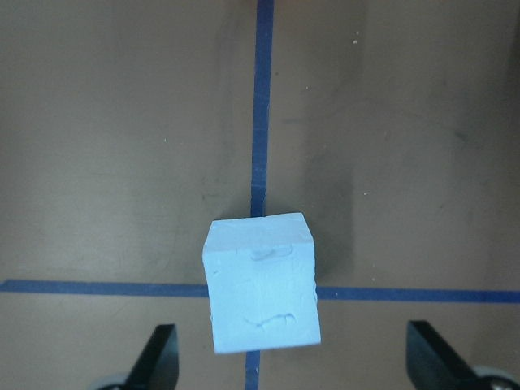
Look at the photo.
the block camera range: 8 in
the block left or right of hand: Left
